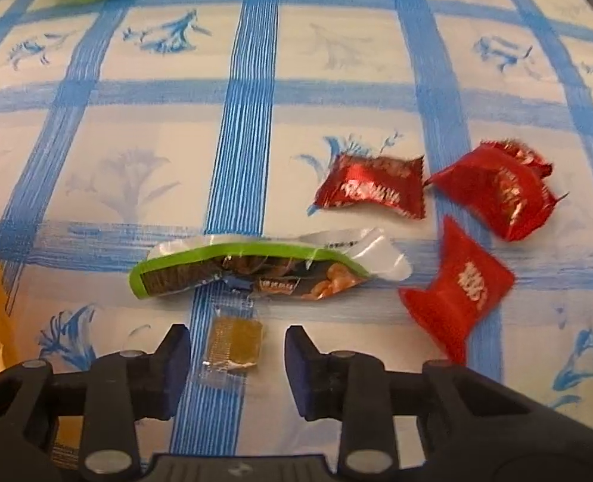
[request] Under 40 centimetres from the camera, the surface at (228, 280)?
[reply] yes
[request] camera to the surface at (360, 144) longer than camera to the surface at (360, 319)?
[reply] yes
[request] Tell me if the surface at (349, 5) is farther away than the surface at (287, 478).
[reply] yes
